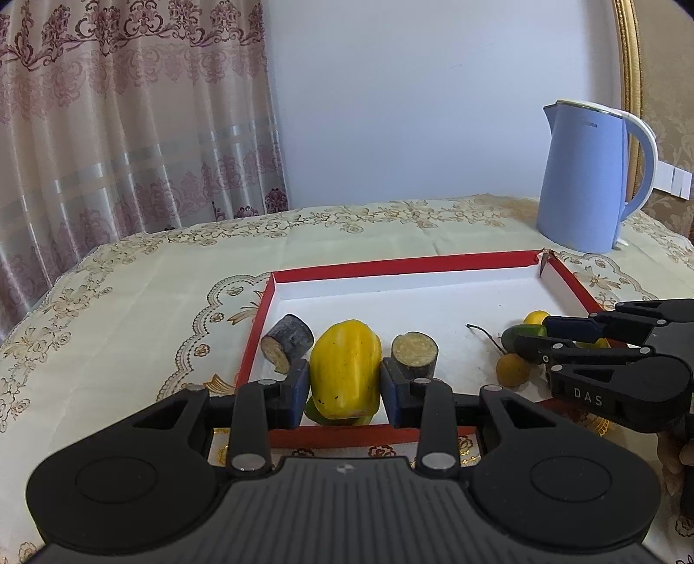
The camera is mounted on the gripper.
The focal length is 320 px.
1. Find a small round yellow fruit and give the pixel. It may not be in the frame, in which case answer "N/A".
<513, 370>
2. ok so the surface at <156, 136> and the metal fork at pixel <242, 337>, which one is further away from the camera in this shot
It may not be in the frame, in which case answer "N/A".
N/A
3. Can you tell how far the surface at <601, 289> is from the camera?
31.6 cm
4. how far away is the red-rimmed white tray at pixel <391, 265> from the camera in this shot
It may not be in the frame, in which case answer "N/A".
33.9 cm
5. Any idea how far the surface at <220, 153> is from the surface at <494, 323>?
107.9 cm
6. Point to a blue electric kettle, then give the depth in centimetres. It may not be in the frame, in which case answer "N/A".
<586, 178>, 36.2 cm
